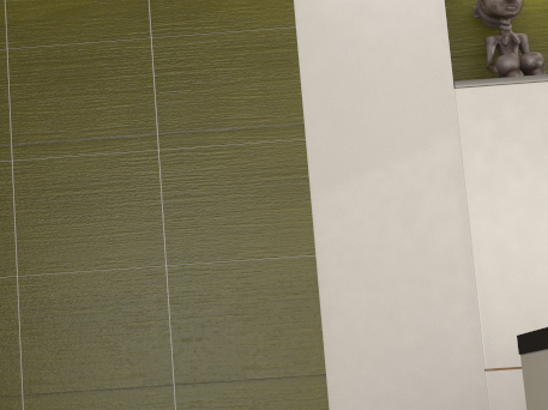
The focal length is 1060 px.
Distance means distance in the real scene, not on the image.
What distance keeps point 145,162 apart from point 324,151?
24.8 inches

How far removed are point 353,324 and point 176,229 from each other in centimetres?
69

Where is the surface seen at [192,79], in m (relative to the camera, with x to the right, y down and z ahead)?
(-0.29, -0.45, 3.81)

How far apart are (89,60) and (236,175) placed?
2.22 feet

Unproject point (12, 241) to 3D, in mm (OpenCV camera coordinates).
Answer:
(-914, 127, 3658)

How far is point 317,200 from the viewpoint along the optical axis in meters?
3.75

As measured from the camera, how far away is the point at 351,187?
12.4ft

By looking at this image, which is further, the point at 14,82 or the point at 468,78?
the point at 468,78

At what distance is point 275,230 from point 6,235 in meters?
0.94

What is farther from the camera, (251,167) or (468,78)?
(468,78)

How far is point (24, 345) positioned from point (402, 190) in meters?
1.42

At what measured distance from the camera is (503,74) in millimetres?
4119

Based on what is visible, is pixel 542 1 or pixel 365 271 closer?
pixel 365 271

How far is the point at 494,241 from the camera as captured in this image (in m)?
3.76

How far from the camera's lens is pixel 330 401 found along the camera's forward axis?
362 cm

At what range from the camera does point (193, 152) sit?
3758 mm

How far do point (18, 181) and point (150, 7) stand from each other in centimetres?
79

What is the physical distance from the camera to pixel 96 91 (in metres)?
3.78

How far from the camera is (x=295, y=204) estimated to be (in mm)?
3741

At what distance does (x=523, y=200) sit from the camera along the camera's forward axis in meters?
3.80

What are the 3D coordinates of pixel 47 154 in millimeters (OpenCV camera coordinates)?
(-803, -182, 3728)
